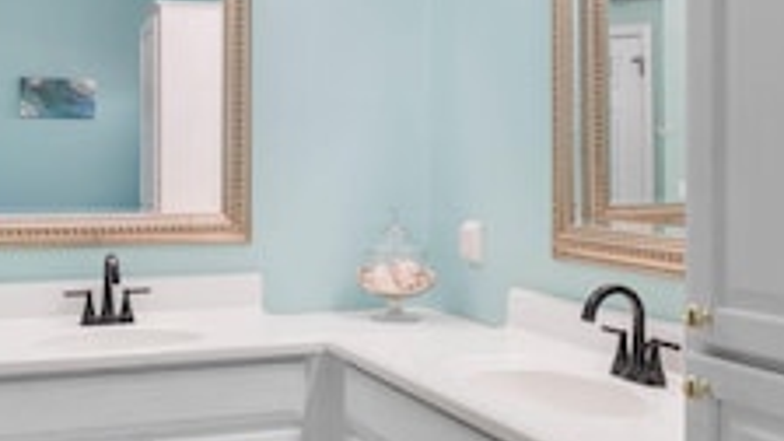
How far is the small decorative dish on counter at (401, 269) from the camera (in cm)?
268.4
